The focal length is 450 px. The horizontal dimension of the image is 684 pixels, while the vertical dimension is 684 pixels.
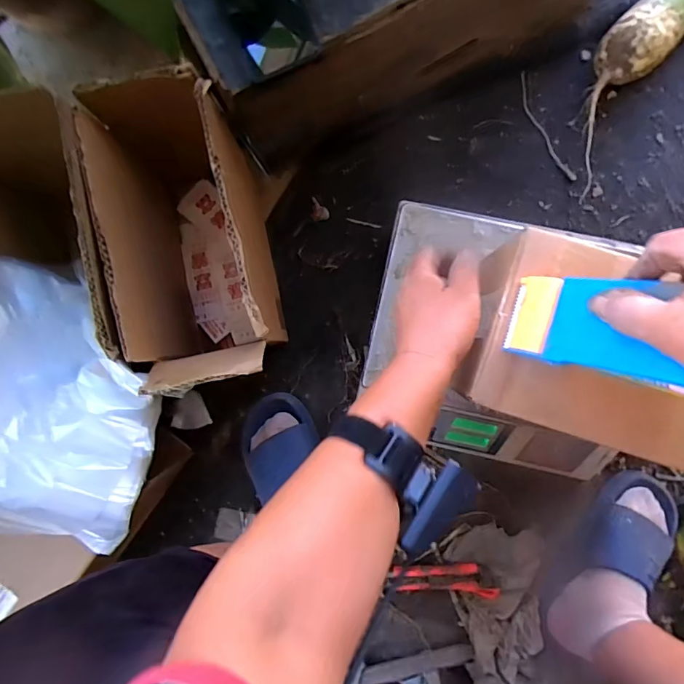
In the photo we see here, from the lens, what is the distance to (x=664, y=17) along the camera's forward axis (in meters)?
0.555

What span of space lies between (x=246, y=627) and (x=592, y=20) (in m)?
0.819

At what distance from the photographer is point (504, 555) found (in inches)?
25.10

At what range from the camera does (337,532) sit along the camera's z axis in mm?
283

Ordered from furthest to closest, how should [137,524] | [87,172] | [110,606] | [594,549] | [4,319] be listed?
[137,524] > [594,549] > [4,319] > [87,172] > [110,606]

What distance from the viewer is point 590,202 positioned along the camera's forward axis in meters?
0.632

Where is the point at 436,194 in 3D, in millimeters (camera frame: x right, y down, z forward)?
(136, -213, 647)

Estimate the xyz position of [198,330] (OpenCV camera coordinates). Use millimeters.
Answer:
(-201, -16, 625)

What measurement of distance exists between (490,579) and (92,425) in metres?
0.549

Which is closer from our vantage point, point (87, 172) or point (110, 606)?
point (110, 606)

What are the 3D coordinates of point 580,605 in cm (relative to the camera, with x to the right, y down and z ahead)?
(30.6, 33.8, 57.4)

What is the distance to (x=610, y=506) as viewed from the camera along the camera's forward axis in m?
0.588

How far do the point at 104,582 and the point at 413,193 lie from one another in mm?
578

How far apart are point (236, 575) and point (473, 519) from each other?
47.1 cm

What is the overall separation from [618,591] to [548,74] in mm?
692

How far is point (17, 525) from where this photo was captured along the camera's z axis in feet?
1.607

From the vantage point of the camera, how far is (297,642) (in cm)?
24.5

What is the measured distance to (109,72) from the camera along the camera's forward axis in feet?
2.218

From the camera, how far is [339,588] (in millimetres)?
270

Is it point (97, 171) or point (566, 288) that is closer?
point (566, 288)

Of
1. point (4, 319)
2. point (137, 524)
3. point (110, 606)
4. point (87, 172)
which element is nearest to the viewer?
point (110, 606)

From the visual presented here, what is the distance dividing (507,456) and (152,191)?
0.595 meters
